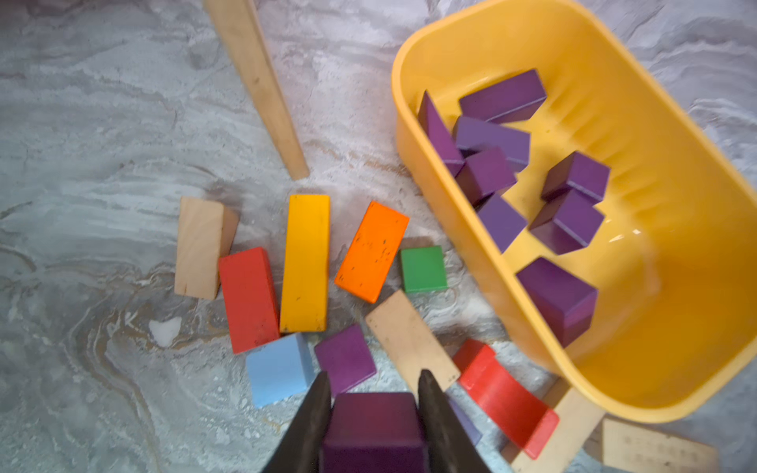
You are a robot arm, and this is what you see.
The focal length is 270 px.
If you're looking at the red block at pixel [243, 268] in the image and want to look at the green block at pixel [424, 273] next, which way do you shift your gaze, left or right?
(A) right (B) left
Answer:
(A) right
Which half, top or bottom, does the red block at pixel [243, 268] occupy after the frame is given a three-quarter turn anticlockwise?
(A) bottom (B) top
Answer:
(B) top
